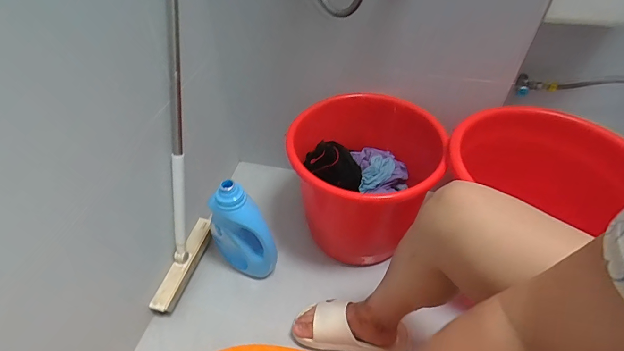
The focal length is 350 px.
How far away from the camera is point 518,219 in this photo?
0.392 m

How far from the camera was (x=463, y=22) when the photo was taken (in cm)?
67.8

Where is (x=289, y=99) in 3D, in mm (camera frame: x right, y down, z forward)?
(-62, -207, 950)

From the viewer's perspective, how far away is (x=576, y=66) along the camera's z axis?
2.620ft

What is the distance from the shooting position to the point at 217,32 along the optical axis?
83.2cm

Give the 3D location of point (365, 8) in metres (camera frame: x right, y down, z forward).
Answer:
(0.098, -0.305, 0.639)

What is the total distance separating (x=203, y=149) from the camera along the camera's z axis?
111.6cm

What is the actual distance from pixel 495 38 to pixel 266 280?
0.784 meters

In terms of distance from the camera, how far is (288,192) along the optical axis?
1224 mm

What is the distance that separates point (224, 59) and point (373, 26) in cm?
39.9

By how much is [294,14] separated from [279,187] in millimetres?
643

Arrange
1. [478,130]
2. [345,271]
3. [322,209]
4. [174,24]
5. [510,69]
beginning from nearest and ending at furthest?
[174,24] → [478,130] → [322,209] → [345,271] → [510,69]

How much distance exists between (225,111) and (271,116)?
0.138 meters

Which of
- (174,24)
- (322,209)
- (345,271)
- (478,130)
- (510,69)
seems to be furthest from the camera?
(510,69)

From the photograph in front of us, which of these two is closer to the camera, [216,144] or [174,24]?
[174,24]

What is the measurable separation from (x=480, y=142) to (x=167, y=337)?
795mm

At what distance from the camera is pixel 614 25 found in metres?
0.681

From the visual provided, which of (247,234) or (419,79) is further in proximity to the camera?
(419,79)

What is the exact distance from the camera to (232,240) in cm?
77.1

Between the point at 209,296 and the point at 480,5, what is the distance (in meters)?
0.820

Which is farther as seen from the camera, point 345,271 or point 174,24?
point 345,271

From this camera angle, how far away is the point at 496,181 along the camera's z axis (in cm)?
79.4

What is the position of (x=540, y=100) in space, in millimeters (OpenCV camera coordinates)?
(577, -190, 884)
